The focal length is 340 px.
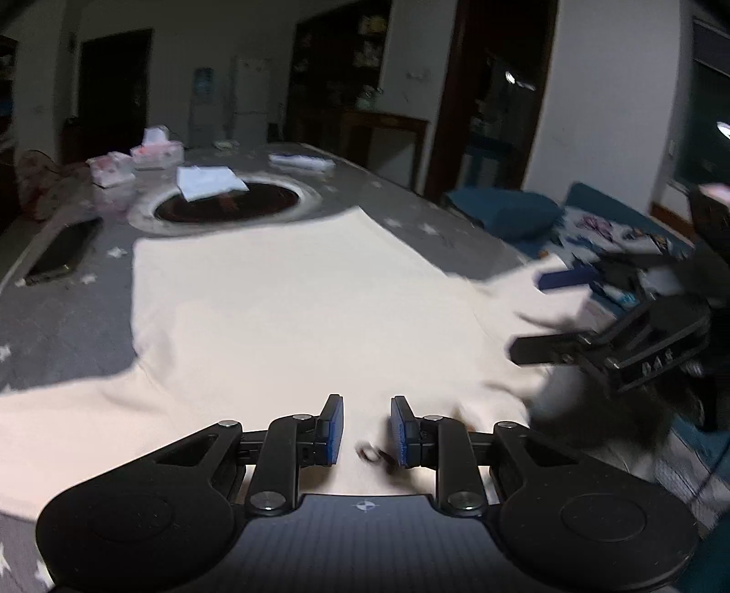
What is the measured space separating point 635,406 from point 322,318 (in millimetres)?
278

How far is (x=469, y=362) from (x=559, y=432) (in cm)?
8.2

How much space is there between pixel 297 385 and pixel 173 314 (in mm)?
116

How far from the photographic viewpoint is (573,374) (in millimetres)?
243

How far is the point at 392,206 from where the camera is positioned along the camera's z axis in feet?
1.72

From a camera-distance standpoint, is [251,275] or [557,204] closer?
[251,275]

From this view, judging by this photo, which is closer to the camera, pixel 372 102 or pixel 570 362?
pixel 570 362

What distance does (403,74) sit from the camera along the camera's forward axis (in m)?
2.32

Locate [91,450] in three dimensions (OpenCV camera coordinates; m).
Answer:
(-0.149, 0.070, 0.128)

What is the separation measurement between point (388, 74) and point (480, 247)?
2906 millimetres

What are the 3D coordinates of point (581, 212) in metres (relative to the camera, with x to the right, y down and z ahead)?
(1.062, -0.539, 1.376)

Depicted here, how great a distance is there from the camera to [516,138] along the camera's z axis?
10.482 ft

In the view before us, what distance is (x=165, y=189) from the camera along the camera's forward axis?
515 mm

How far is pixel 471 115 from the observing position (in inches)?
89.19

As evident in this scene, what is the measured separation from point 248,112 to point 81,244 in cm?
438.7

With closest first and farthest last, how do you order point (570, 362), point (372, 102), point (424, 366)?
point (570, 362)
point (424, 366)
point (372, 102)

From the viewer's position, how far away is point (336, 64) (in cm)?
309.0

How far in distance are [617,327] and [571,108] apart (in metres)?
1.99

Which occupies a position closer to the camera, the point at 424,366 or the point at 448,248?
the point at 424,366

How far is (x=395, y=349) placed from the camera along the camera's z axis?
23.5cm

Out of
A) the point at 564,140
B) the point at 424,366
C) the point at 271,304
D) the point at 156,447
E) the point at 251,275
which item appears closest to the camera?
the point at 156,447

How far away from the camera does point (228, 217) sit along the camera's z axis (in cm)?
41.8

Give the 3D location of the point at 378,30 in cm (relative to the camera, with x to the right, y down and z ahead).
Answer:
(10.9, -278.6, 235.9)
